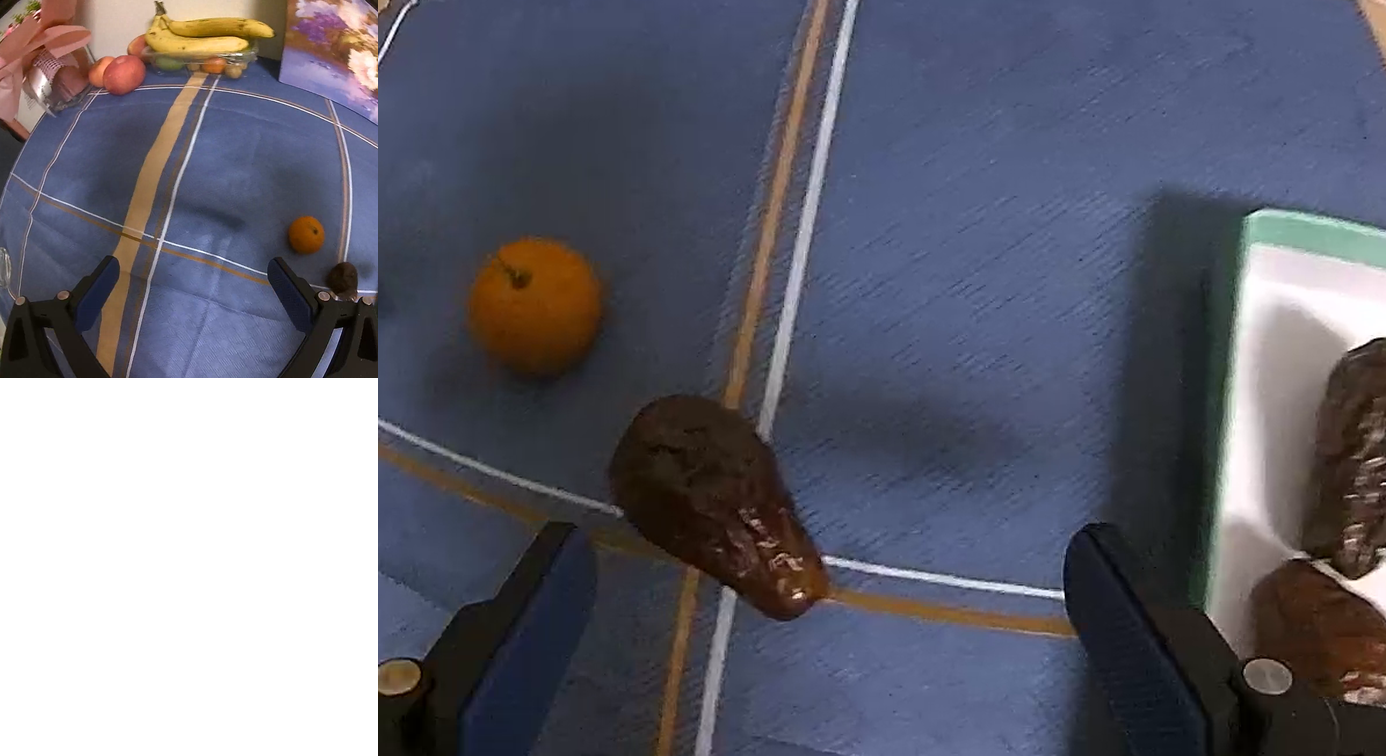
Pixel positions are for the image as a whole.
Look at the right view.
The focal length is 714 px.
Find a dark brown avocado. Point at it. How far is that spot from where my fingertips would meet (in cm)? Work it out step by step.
Where the fingertips would meet: at (830, 537), depth ≈ 12.9 cm
Dark brown avocado: at (719, 505), depth ≈ 14.1 cm
Ahead = object depth - fingertip depth = 14.1 - 12.9 = 1.2 cm
Right of the fingertips ≈ -2.2 cm
Down from the fingertips ≈ -0.3 cm
Straight-line distance = √(ahead² + right² + down²) = √(1.2² + (-2.2)² + (-0.3)²) = 2.5 cm
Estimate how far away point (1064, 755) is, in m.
0.13
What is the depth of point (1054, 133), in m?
0.19
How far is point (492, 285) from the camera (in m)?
0.17
